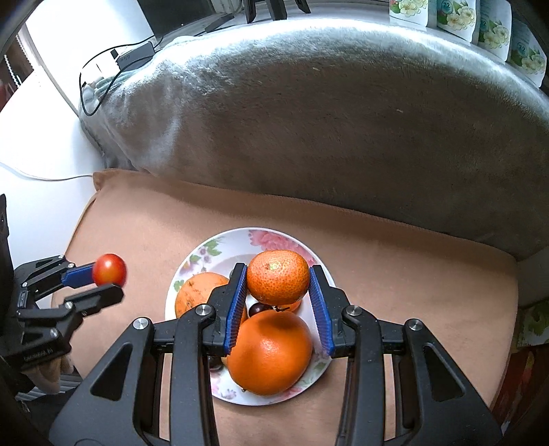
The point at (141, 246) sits 11.0 in from the camera.
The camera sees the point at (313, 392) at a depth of 5.7 in.
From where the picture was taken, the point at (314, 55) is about 3.6 in away.
